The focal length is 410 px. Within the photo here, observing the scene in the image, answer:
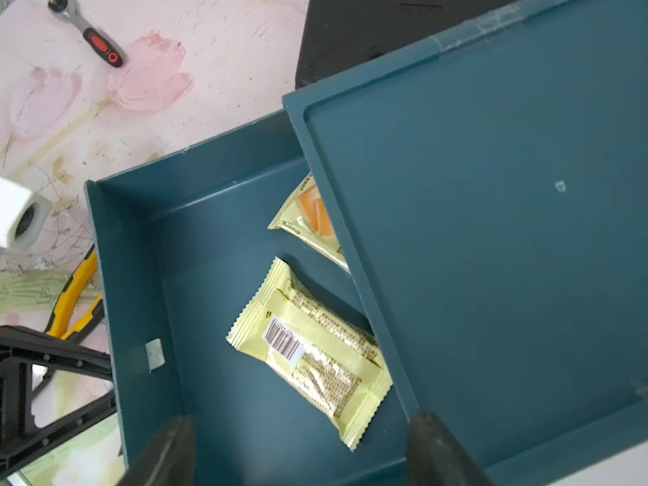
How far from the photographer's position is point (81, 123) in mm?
457

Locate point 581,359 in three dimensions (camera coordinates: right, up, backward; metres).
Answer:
(0.101, -0.042, -0.172)

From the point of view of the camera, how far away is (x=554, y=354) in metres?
0.17

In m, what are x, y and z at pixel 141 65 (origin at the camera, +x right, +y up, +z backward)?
(-0.228, 0.205, -0.472)

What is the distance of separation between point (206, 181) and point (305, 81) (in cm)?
17.4

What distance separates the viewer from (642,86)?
0.19 meters

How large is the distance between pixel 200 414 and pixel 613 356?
21.9cm

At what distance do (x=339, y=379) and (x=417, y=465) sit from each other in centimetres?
15.5

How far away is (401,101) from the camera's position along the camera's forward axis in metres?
0.20

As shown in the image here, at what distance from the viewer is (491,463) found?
166 mm

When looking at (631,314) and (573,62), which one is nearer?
(631,314)

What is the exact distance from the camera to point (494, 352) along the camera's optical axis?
0.17 m

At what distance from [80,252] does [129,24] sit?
0.28 meters

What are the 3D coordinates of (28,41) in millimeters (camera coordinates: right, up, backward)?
(-393, 249, -489)

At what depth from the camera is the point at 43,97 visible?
0.47m

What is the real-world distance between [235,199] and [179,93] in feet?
0.83

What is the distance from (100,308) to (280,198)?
23.9 centimetres

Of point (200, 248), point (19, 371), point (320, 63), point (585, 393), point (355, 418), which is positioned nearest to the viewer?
point (585, 393)

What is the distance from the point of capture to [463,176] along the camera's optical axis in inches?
7.50

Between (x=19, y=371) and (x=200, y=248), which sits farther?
(x=200, y=248)

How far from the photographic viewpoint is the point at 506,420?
0.553 ft

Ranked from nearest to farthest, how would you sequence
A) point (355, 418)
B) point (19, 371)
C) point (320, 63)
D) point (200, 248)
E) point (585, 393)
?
point (585, 393)
point (19, 371)
point (355, 418)
point (200, 248)
point (320, 63)

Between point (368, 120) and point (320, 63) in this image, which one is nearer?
point (368, 120)
